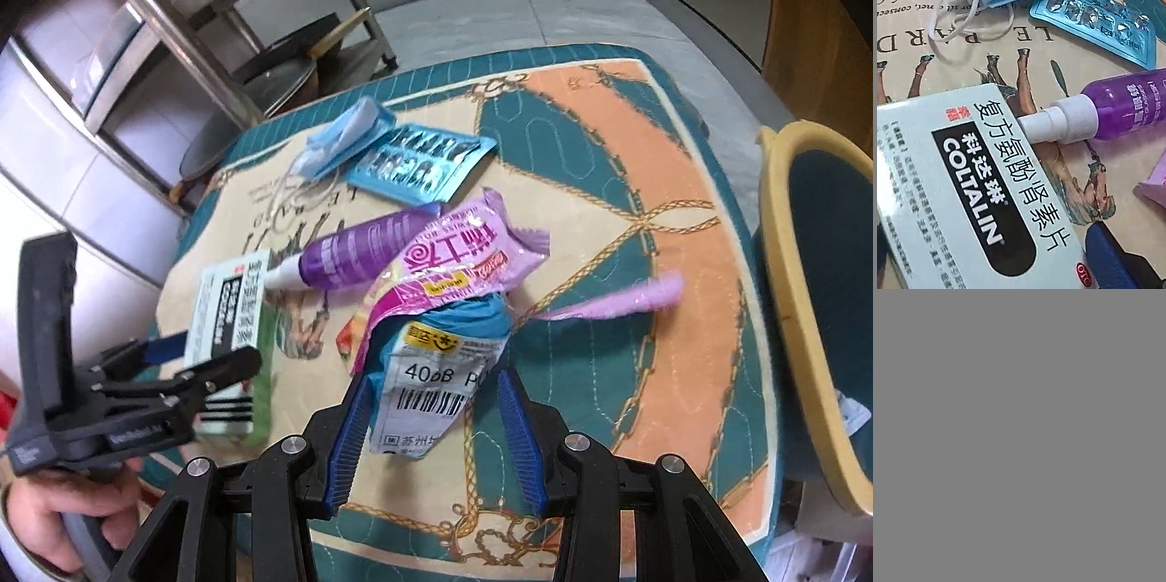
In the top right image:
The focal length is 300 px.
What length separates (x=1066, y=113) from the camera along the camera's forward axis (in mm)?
138

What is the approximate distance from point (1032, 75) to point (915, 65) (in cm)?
6.6

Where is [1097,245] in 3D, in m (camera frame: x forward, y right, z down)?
(0.102, 0.029, 0.036)

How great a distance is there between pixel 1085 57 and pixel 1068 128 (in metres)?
0.072

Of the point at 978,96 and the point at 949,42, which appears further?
the point at 949,42

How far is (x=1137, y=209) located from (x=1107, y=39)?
113mm

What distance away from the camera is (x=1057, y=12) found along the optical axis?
18.8 cm

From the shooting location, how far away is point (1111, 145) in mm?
164

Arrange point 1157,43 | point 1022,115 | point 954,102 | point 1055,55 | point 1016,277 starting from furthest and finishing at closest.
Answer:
1. point 1157,43
2. point 1055,55
3. point 1022,115
4. point 954,102
5. point 1016,277

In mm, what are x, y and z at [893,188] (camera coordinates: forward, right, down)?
(101, -47, 16)

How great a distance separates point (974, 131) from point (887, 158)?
0.037 meters

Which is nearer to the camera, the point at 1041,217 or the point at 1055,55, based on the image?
the point at 1041,217

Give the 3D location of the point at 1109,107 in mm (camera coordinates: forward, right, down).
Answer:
(142, 44, -18)

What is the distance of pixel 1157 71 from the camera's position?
0.161m

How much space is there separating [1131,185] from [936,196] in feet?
0.349

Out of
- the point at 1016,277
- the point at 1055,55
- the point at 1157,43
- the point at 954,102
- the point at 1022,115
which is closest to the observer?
the point at 1016,277

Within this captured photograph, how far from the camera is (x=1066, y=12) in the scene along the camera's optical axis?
0.621 ft

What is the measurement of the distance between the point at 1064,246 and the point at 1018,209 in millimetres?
24

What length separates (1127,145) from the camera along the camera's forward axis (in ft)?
0.549

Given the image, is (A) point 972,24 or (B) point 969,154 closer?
(B) point 969,154

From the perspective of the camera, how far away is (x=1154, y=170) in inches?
6.32

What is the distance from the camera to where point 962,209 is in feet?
0.346

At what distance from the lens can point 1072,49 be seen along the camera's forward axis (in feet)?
0.613
